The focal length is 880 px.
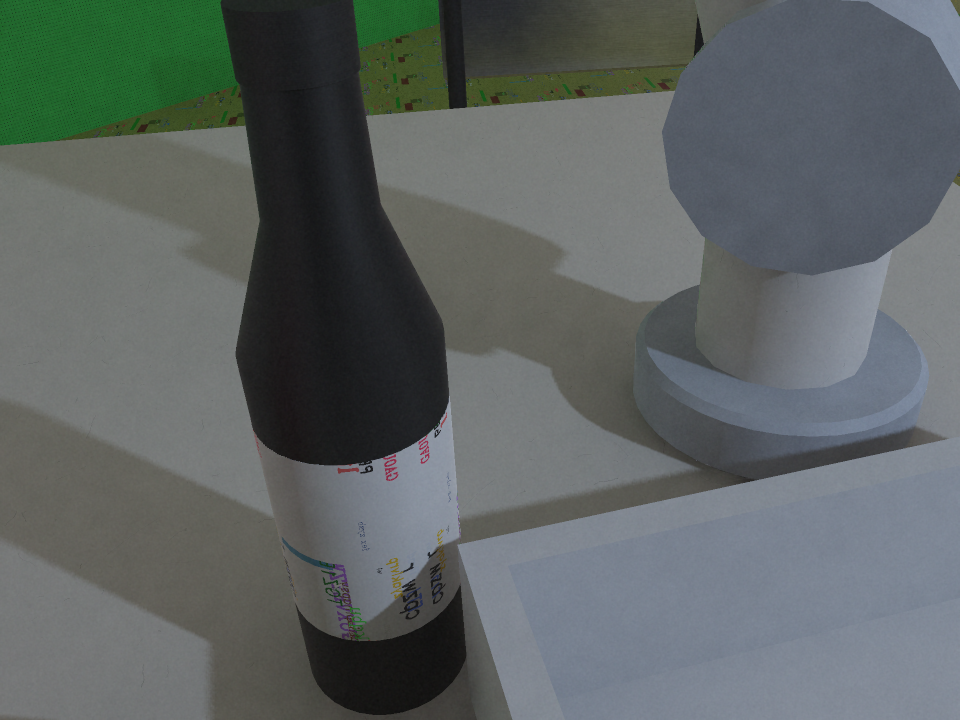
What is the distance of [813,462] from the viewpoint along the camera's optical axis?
381 millimetres

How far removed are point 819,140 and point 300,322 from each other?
203mm

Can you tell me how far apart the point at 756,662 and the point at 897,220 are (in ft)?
0.550

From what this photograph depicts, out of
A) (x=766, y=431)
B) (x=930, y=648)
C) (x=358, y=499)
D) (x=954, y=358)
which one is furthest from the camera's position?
(x=954, y=358)

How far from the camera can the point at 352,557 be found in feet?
0.860

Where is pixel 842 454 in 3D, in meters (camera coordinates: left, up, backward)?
(-0.157, -0.041, -0.379)

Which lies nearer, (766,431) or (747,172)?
(747,172)

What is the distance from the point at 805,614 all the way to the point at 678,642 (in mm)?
49

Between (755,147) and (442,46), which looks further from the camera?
(442,46)

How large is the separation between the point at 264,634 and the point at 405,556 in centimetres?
10.3

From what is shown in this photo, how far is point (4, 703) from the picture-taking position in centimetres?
31.7

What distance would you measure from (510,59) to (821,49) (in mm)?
1097

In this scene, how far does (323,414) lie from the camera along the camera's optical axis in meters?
0.232

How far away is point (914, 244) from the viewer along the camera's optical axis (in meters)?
0.576

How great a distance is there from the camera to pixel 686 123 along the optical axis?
1.084 ft

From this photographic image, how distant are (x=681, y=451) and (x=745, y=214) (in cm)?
12.1

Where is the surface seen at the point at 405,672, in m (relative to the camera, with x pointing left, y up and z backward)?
(0.025, -0.106, -0.296)

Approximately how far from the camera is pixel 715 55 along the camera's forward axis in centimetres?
31.3

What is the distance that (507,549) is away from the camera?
267 mm

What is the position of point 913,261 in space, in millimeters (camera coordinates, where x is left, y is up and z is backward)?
(-276, 63, -557)

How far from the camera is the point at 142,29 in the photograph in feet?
10.011

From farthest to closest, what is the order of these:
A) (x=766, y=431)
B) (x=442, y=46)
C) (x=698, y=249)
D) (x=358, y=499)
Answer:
1. (x=442, y=46)
2. (x=698, y=249)
3. (x=766, y=431)
4. (x=358, y=499)

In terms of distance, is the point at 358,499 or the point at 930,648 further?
the point at 930,648
